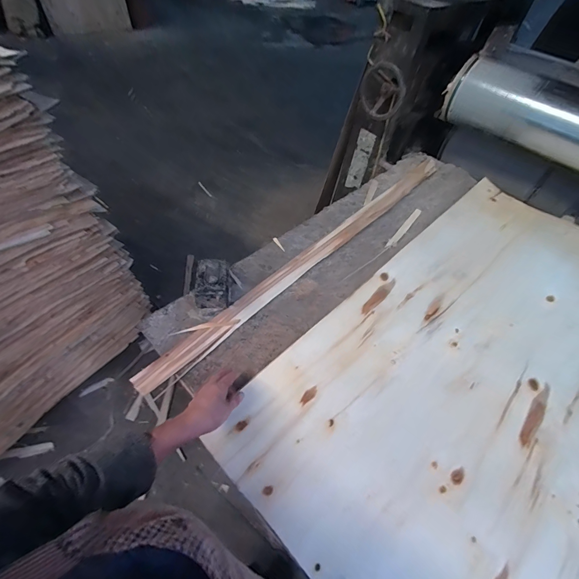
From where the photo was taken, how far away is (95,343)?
121.0 cm

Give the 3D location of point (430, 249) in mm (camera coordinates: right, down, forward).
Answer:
(402, -114, 880)

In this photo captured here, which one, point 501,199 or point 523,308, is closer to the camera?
point 523,308

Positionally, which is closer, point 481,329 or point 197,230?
point 481,329

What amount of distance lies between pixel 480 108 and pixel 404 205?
1.356ft

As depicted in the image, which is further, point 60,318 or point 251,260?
point 60,318

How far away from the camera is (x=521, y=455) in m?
0.574

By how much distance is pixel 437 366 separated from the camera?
0.668 metres

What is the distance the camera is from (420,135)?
4.335ft

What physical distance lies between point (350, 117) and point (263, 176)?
4.192 feet

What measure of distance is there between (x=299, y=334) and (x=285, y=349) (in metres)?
0.050

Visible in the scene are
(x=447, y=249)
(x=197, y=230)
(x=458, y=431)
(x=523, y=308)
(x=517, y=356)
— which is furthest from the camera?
(x=197, y=230)

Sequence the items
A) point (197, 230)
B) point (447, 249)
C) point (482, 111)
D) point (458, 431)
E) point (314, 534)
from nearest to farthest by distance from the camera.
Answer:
point (314, 534), point (458, 431), point (447, 249), point (482, 111), point (197, 230)

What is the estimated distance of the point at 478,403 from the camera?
2.044ft

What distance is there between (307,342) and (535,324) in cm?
55.6

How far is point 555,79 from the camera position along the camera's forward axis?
0.903 m

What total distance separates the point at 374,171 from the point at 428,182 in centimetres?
21.2

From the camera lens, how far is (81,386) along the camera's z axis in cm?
129.0

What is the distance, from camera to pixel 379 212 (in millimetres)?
969

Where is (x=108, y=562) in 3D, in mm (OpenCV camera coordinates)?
(-140, 211, 239)

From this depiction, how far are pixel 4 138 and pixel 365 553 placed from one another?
3.614 feet

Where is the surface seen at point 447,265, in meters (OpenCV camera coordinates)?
(0.432, -0.066, 0.846)

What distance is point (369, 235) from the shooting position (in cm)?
91.3
